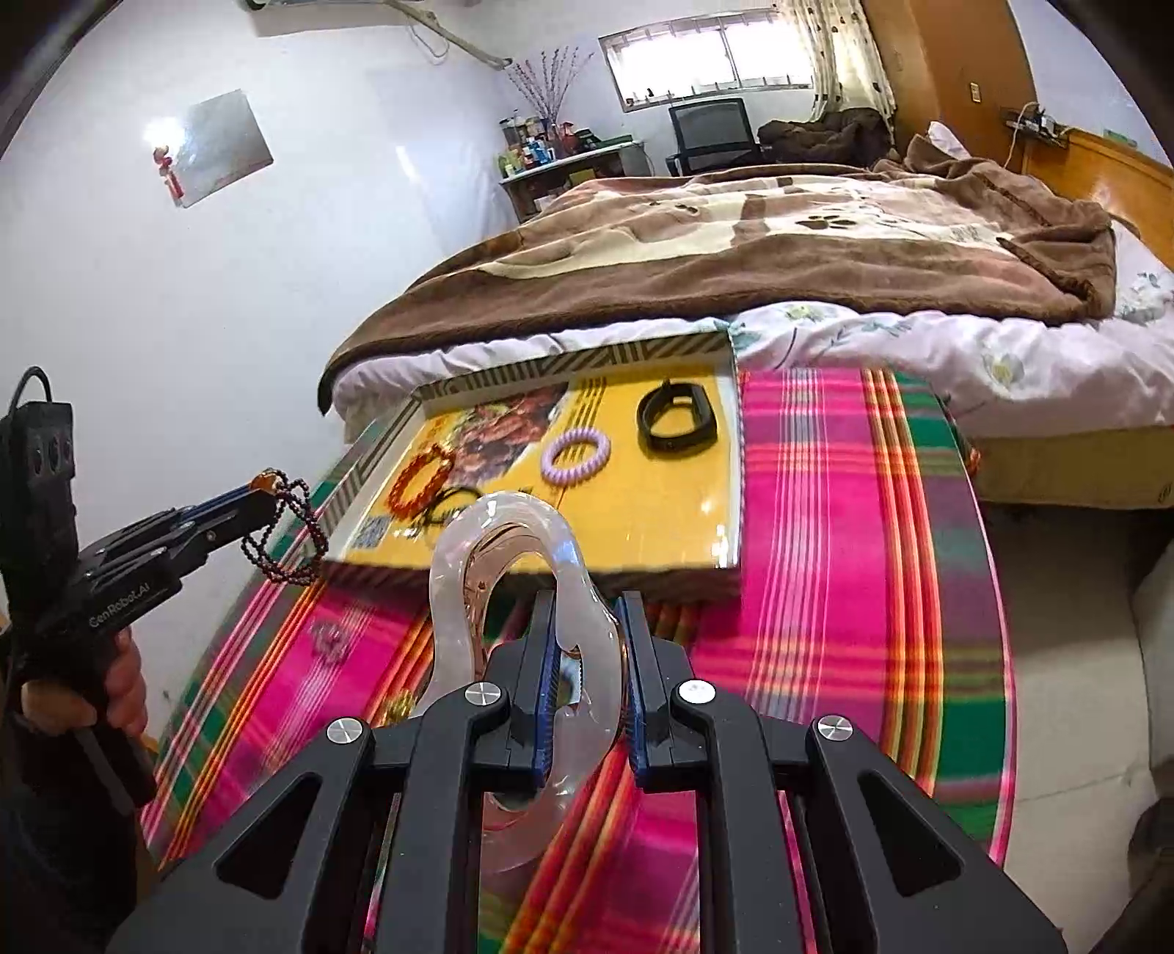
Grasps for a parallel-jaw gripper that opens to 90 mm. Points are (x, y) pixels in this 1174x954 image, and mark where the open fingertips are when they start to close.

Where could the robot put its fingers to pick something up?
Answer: [[626, 434], [724, 413]]

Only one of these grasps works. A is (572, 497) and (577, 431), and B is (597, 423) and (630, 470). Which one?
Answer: A

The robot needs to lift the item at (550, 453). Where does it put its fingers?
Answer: [[530, 481], [624, 441]]

